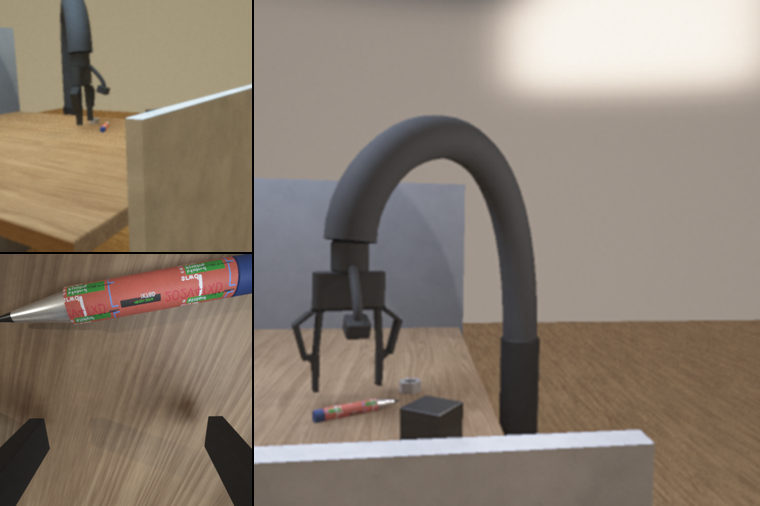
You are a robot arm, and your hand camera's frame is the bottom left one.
point (47, 422) distance to camera:
131 millimeters.
the marker located at (147, 291) distance to camera:
87 millimeters.
point (156, 400) distance to camera:
124 millimeters.
point (56, 476) distance to camera:
145 millimeters.
point (241, 337) distance to camera:
110 millimeters.
point (237, 381) distance to camera:
118 millimeters.
measured depth of point (109, 349):
114 millimeters.
